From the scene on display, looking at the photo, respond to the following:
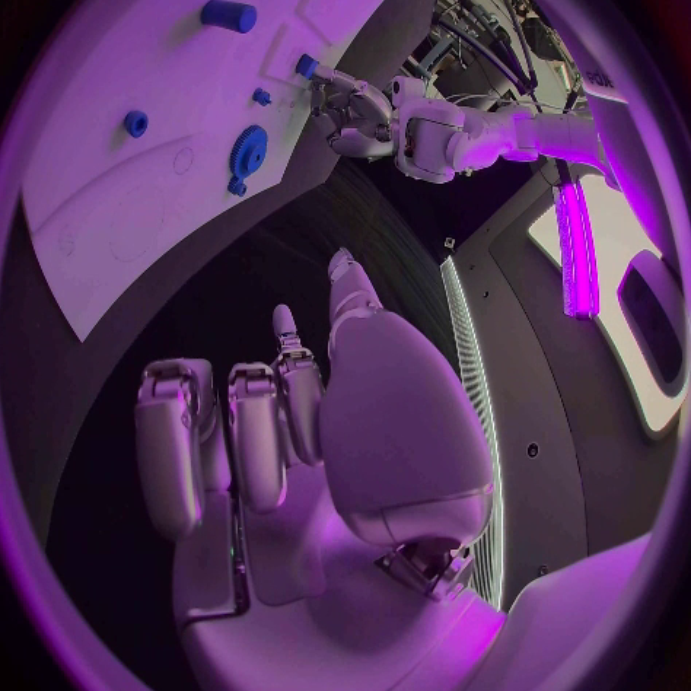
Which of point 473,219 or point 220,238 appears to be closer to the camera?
point 220,238

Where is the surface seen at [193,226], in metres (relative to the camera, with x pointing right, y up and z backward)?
(-0.189, 0.119, -0.180)

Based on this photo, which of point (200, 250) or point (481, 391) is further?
point (481, 391)

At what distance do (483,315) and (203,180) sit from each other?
2.601 metres

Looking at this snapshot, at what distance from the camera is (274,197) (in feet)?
1.333

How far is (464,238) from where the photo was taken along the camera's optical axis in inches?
101.53

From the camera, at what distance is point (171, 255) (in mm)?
183

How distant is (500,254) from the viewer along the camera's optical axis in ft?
6.284

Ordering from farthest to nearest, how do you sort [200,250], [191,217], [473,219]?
1. [473,219]
2. [200,250]
3. [191,217]

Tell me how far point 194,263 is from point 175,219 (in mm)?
116

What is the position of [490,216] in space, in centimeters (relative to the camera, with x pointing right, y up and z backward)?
(216.5, 151.8, -219.3)

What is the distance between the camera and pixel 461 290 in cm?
245.1

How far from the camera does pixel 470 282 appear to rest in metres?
2.345

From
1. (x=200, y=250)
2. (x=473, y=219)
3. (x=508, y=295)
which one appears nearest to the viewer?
(x=200, y=250)

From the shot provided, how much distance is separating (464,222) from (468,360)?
169.0 centimetres

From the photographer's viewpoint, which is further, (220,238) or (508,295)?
(508,295)

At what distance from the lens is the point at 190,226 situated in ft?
0.575

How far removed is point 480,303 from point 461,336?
0.410 metres

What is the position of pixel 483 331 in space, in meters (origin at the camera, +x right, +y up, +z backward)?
(1.604, 0.125, -1.951)

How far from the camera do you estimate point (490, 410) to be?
1570 mm

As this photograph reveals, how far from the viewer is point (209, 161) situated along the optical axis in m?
0.140

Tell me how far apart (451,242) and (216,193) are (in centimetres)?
332.4

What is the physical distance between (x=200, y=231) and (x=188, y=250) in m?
0.029
